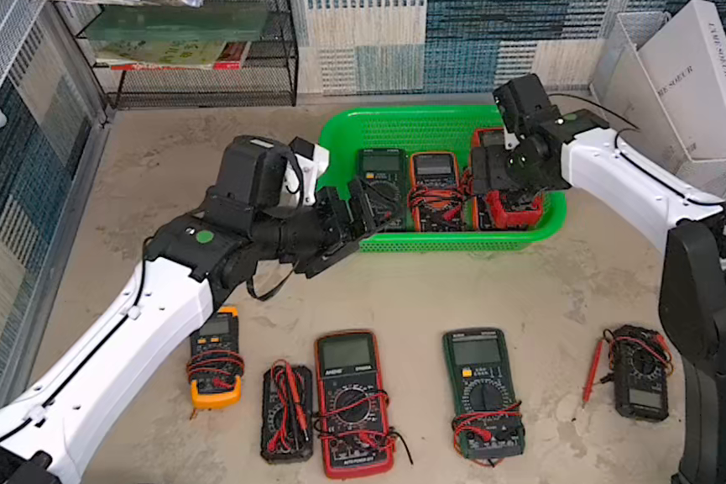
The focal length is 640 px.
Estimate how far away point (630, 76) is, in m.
1.037
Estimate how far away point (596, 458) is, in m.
0.821
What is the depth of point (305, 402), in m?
0.847
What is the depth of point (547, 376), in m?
0.890
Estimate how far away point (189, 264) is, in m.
0.542
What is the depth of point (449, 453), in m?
0.823
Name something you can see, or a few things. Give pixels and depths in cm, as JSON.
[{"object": "small black multimeter", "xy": [625, 403], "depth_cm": 83.3}, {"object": "white box in holder", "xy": [691, 66], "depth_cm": 98.3}, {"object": "large red multimeter", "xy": [352, 402], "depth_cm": 83.0}, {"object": "black multimeter with leads", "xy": [286, 390], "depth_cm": 83.9}]
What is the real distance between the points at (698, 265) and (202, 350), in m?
0.635
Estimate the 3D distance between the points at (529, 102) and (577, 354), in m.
0.384
